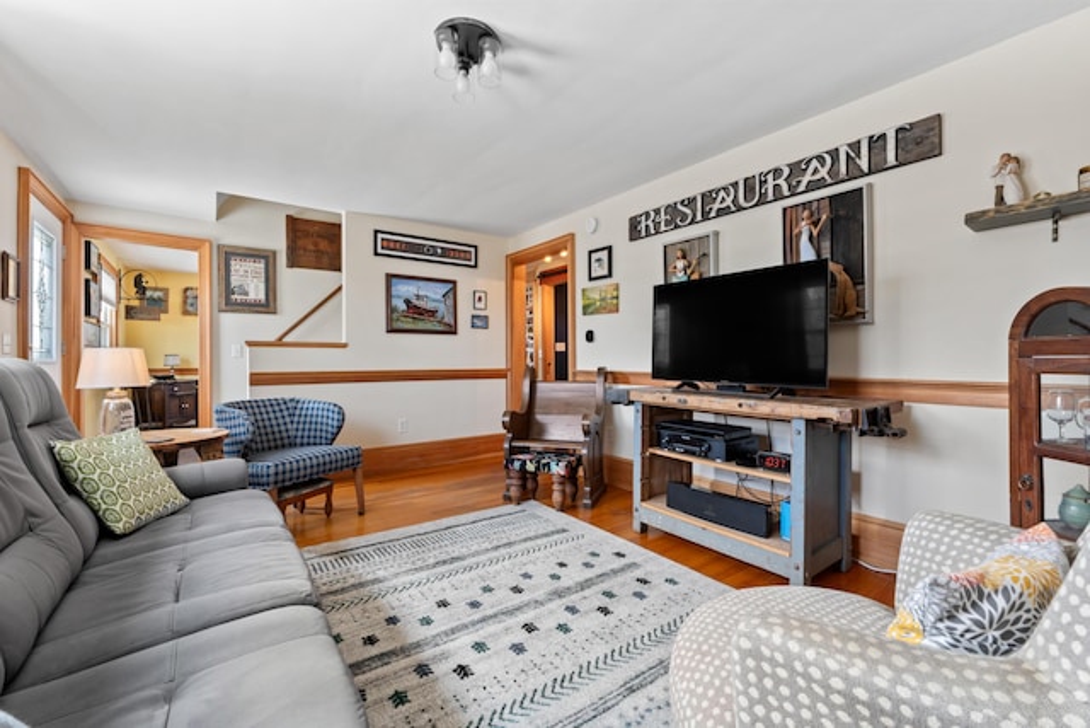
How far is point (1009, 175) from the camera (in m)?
1.726
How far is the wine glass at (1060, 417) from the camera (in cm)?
153.9
